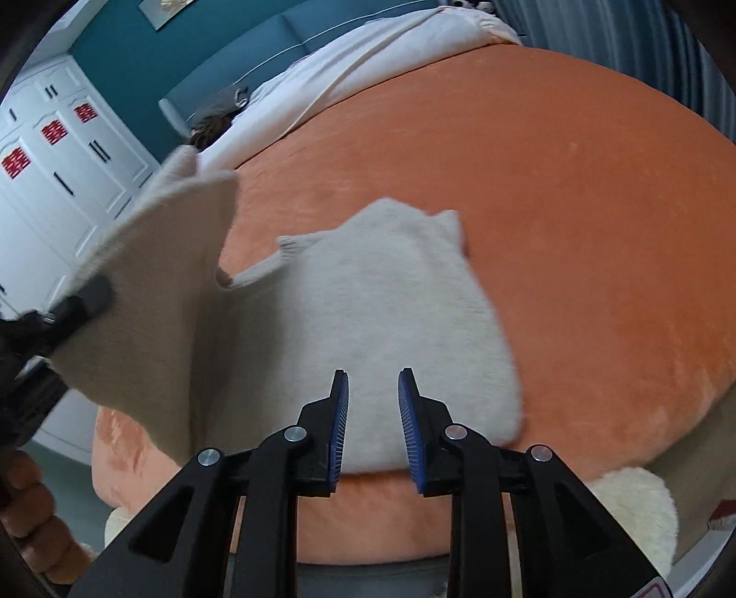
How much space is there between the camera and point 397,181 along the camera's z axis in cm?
36.3

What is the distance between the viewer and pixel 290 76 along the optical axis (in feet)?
2.615

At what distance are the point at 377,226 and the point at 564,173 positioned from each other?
23.7 cm

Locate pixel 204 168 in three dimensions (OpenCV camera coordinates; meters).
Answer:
(-0.612, -0.516, 0.829)

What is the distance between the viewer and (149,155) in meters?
1.424

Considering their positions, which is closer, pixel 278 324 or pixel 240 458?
pixel 240 458

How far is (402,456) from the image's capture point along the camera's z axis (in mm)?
174

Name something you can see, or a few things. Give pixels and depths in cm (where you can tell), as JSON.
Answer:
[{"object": "white wardrobe", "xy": [55, 184]}, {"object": "fluffy cream rug", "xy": [635, 506]}, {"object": "sweater", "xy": [152, 285]}, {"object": "blanket", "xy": [575, 230], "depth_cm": 21.1}]

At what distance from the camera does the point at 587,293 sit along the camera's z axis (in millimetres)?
179

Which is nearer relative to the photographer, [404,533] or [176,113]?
[404,533]

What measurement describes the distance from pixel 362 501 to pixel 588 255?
0.273 meters

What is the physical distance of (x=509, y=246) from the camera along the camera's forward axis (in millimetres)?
234

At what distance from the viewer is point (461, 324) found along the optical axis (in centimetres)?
20.4

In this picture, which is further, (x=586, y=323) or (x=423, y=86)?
(x=423, y=86)

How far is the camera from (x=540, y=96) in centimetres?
37.3

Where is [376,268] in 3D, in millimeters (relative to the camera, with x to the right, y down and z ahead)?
(7, -37, 264)

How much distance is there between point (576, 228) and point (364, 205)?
0.857 feet

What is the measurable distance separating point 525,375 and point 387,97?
0.801 m
